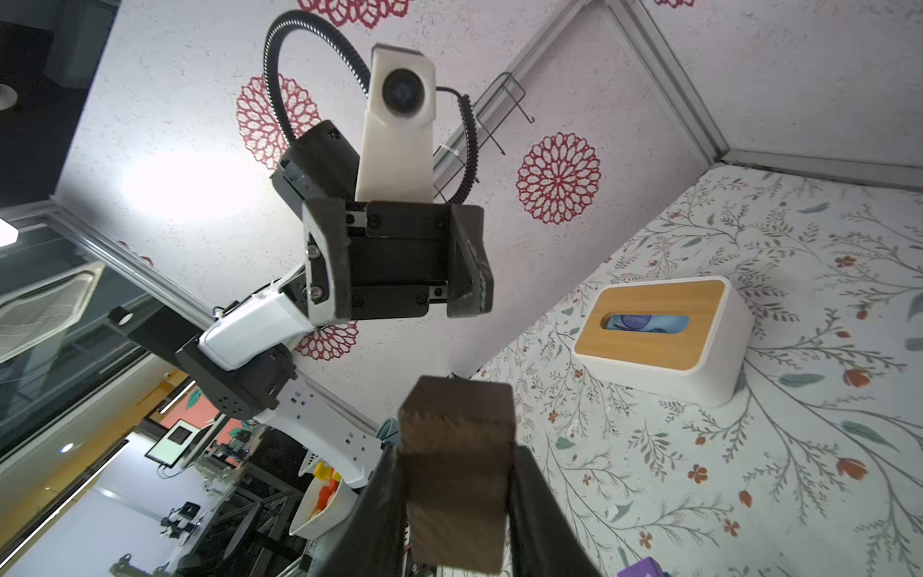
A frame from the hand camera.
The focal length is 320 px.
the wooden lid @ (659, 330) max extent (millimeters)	157
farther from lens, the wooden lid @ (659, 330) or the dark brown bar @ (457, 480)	wooden lid
